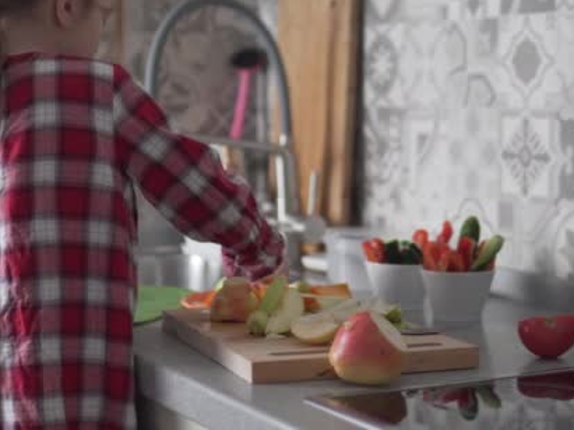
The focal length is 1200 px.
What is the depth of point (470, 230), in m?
1.65
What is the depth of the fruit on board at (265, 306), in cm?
142.7
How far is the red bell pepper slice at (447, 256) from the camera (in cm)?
159.7
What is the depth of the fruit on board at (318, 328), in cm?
131.4
